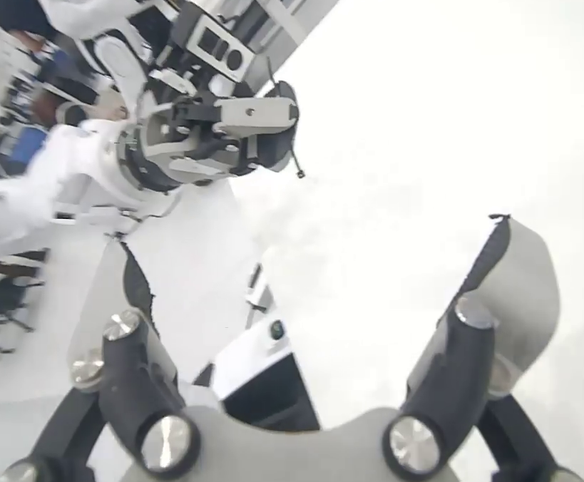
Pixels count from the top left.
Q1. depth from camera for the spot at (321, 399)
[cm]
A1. Around 30 centimetres

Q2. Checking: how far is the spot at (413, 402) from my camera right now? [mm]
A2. Around 66 millimetres

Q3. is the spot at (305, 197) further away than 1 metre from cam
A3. No

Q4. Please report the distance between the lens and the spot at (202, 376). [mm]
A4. Around 945 millimetres

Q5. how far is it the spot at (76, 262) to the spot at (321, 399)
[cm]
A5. Around 362 centimetres

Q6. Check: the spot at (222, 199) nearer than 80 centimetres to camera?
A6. No

